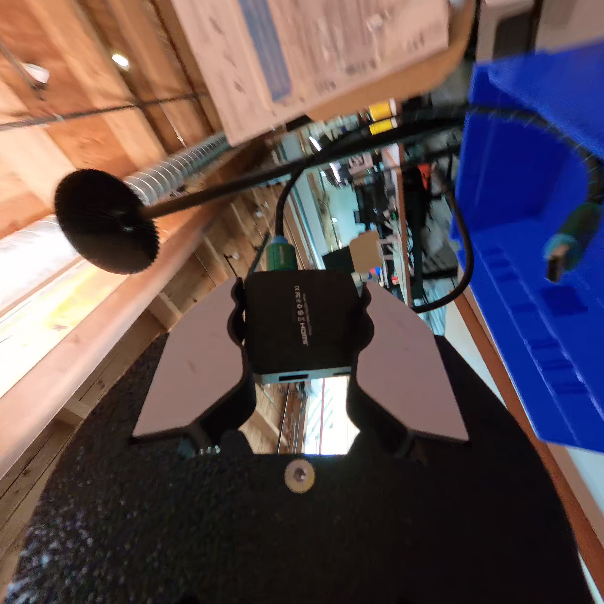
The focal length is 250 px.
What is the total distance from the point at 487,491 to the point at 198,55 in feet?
2.288

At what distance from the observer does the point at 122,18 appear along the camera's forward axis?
3.078 metres

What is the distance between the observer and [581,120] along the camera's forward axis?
14.9cm

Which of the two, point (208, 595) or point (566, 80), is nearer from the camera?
point (208, 595)

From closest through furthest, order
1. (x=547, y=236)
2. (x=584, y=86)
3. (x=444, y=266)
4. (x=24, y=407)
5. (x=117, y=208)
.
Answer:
(x=584, y=86)
(x=547, y=236)
(x=117, y=208)
(x=24, y=407)
(x=444, y=266)

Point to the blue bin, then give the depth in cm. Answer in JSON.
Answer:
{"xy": [529, 228], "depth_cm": 34.1}

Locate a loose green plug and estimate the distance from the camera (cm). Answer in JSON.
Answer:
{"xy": [567, 243], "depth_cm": 13.9}

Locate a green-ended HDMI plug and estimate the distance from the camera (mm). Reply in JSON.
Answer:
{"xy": [279, 254], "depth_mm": 142}

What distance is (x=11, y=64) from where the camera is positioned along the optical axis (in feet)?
6.650

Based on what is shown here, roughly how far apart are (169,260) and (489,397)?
269.3 centimetres

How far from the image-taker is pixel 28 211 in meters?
2.015

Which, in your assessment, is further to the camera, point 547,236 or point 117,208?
point 117,208

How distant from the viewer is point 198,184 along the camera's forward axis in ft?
11.220

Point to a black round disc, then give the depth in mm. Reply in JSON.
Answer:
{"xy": [104, 222], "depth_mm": 960}

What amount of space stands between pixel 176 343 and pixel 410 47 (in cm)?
40.8

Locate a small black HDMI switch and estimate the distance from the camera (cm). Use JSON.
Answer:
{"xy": [302, 323], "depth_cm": 11.7}

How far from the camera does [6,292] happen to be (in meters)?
1.254

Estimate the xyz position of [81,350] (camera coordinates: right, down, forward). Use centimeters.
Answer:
(-141.8, 31.0, 162.8)

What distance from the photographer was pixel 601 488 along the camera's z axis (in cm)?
30.5

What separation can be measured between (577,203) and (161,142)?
14.987 ft

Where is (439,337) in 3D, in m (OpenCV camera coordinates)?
(0.047, 0.012, 0.088)

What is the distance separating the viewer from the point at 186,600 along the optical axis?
36 mm
